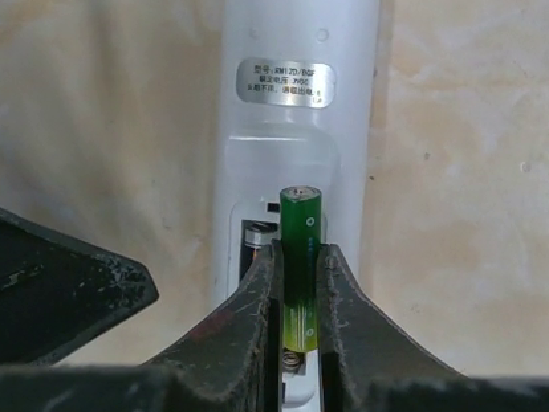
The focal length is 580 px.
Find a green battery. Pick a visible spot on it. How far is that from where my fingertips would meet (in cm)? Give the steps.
Where the fingertips would meet: pixel (304, 258), depth ≈ 14.9 cm
Green battery: pixel (301, 207), depth ≈ 13.6 cm
Ahead = object depth − fingertip depth = 13.6 − 14.9 = -1.3 cm
Right of the fingertips ≈ 0.0 cm
Down from the fingertips ≈ -1.4 cm
Distance = √(ahead² + right² + down²) = √((-1.3)² + 0.0² + (-1.4)²) = 1.9 cm
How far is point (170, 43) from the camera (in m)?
0.182
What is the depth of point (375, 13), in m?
0.166
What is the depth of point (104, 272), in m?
0.163
